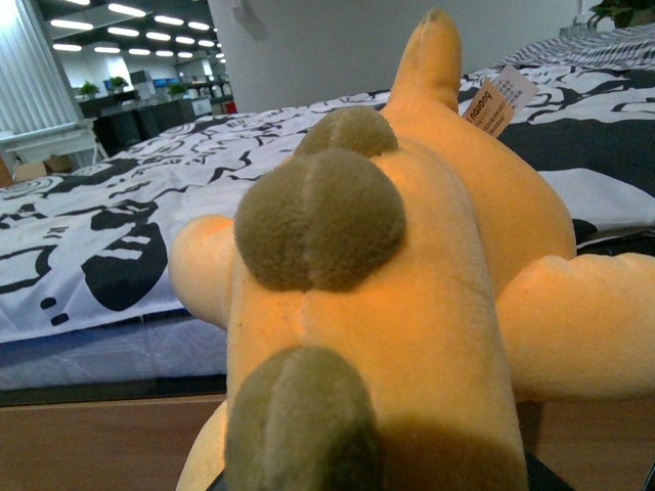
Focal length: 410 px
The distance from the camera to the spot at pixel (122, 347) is 31 cm.
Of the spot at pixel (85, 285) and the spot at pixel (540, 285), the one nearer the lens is the spot at pixel (540, 285).
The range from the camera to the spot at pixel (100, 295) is 30 cm.
